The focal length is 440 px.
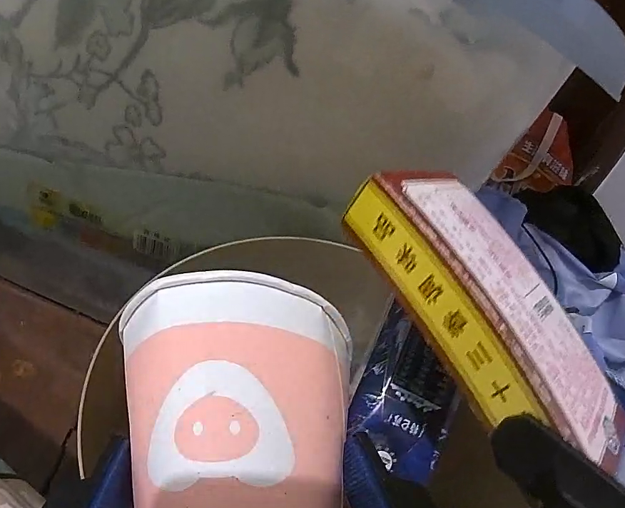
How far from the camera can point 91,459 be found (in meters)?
0.127

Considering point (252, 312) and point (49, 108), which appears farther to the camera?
point (49, 108)

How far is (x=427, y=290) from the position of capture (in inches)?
4.77

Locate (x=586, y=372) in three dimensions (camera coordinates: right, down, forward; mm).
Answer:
(94, 34, 124)

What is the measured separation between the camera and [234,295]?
115mm

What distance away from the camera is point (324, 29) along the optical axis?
16.7 cm

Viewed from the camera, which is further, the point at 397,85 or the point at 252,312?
the point at 397,85

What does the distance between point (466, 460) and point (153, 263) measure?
237mm

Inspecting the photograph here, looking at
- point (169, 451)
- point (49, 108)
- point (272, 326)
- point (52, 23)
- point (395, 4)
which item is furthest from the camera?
point (49, 108)

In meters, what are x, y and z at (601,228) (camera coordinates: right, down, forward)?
(0.502, -0.070, 0.642)

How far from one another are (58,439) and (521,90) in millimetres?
406

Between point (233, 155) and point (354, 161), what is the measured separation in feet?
0.197

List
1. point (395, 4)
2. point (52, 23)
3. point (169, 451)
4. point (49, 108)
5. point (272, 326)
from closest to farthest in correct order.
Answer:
point (169, 451) → point (272, 326) → point (395, 4) → point (52, 23) → point (49, 108)

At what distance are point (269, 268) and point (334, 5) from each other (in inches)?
5.48

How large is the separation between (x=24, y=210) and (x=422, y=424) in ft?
1.008

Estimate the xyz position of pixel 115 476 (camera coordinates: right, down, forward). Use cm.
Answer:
(-4.4, 5.0, 8.2)

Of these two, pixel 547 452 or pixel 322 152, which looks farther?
pixel 322 152

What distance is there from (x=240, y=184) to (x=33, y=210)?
0.174 m

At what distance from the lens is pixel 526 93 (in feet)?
0.588

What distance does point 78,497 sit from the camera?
0.228ft

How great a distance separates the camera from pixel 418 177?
0.141 meters

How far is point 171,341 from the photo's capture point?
0.106 m

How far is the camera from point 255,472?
85 mm
